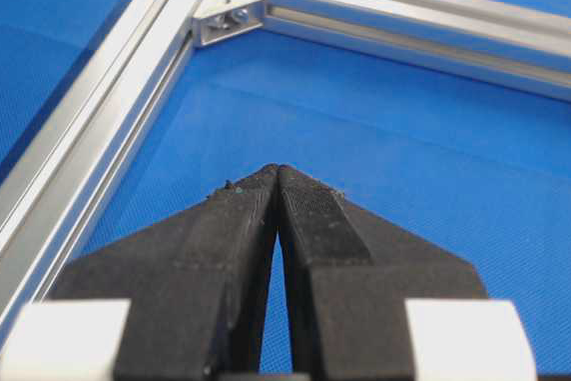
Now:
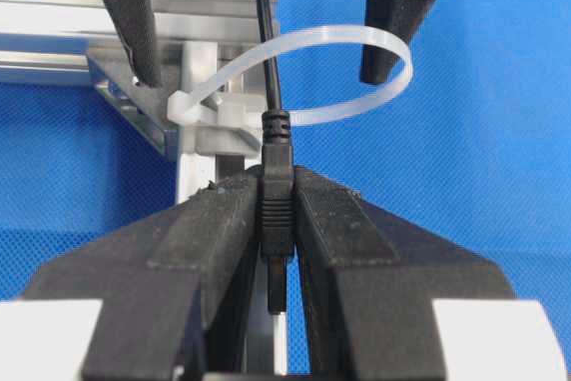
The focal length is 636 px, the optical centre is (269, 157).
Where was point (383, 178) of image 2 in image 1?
out of view
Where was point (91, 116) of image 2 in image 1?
out of view
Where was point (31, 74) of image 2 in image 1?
[562, 89]
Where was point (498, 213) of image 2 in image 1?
out of view
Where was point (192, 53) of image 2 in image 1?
out of view
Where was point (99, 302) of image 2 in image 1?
on the gripper
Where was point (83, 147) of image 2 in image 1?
out of view
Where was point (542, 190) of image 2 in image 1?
out of view
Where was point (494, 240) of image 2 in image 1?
out of view
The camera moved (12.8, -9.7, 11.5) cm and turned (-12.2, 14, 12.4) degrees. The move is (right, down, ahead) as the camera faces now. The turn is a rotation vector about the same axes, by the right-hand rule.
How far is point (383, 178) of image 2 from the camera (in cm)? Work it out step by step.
Same point in image 1: out of view, so can't triangulate
Estimated depth ≈ 21.5 cm
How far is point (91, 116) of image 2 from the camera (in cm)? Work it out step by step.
Same point in image 1: out of view, so can't triangulate
Estimated depth ≈ 21.1 cm
